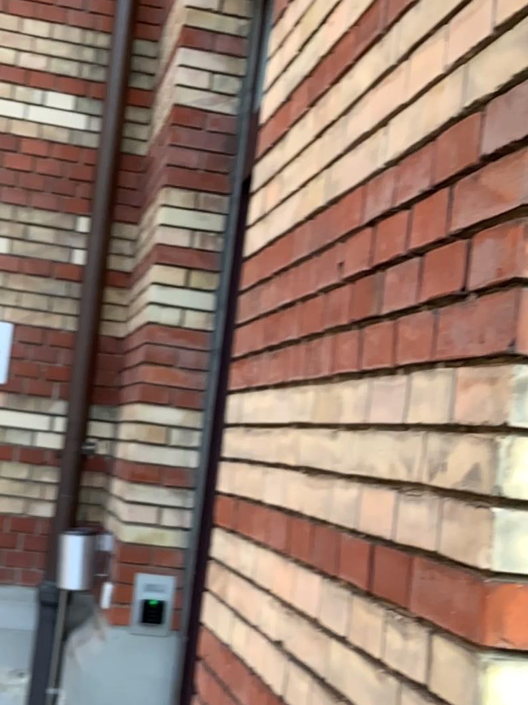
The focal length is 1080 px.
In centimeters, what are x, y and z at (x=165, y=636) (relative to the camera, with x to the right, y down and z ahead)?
(-34, 98, 367)

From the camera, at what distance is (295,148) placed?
2009 millimetres

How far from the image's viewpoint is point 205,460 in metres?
3.33

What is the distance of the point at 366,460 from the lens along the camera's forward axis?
1.42 metres

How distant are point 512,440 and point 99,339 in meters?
3.51

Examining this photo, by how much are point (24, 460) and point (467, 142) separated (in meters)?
3.42

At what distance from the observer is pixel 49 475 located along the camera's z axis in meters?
4.37

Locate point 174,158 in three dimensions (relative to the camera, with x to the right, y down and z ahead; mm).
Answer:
(-319, -693, 3860)

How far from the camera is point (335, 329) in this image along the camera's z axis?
1620 millimetres

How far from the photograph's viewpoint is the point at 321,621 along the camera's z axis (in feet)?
4.93

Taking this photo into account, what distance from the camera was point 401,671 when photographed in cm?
119

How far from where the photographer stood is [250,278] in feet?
7.30

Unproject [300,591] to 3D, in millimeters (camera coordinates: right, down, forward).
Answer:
(56, 360, 1617)

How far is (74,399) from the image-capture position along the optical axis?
4424mm
